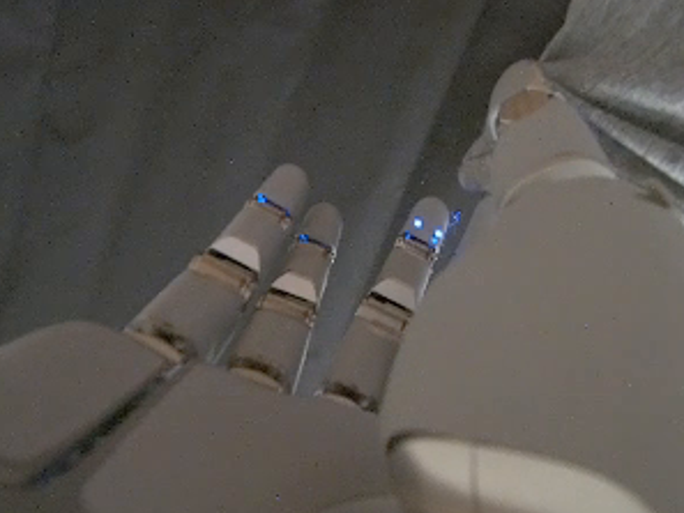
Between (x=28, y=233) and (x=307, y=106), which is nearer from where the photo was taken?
(x=307, y=106)

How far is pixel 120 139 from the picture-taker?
0.429 m

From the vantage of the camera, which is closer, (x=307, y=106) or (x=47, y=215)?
(x=307, y=106)

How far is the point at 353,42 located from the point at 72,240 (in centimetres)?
28.6

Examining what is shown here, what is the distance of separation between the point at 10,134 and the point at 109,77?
0.337 ft

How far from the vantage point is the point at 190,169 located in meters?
0.423

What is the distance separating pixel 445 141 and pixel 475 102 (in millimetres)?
33

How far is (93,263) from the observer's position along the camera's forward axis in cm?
46.1

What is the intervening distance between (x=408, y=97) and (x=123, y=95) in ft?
0.739

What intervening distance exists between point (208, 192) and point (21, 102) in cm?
16.6

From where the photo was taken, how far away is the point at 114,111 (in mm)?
425

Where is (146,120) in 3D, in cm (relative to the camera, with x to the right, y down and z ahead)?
(-15.3, -9.9, 42.1)

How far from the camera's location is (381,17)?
0.368 metres

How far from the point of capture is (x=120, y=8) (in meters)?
0.405

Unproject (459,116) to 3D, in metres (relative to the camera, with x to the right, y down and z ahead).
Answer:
(0.088, -0.095, 0.371)

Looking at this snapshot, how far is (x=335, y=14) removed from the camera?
374 millimetres

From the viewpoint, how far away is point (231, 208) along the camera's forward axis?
0.423 metres

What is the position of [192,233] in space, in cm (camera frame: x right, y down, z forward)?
(-12.2, -1.7, 43.6)

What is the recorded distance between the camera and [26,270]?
47.5cm

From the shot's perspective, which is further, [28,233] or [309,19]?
[28,233]

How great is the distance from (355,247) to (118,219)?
0.664 ft
